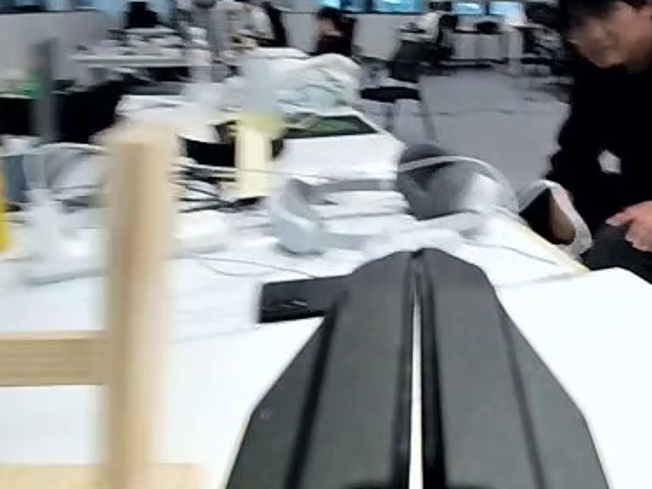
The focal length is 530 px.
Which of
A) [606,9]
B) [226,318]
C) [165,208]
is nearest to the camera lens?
[165,208]

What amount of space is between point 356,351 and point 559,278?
566mm

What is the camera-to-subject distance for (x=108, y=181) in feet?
0.69

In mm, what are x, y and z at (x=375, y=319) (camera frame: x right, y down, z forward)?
(7, 11, 73)

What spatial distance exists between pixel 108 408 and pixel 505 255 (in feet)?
1.66

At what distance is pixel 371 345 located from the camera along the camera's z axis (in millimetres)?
69

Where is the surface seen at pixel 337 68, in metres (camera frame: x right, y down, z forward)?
(0.038, -0.543, 1.638)

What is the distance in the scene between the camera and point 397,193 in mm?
819

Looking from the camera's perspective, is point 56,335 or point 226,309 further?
point 226,309

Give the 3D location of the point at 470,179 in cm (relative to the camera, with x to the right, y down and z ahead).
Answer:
(18.7, -8.4, 66.0)

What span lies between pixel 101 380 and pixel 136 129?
0.11 metres

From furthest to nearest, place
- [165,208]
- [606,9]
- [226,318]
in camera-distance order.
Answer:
[606,9] > [226,318] > [165,208]

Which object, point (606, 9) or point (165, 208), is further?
point (606, 9)

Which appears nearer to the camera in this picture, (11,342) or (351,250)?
(11,342)

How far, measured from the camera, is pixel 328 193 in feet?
2.69

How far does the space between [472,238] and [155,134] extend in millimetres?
530

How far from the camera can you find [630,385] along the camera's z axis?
394 mm

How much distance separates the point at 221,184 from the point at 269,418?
910 mm

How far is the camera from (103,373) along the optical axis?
234mm

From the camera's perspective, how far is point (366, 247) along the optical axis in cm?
61.4

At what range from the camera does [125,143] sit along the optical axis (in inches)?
8.12

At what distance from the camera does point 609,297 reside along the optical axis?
1.707ft

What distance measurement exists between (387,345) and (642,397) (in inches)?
15.97
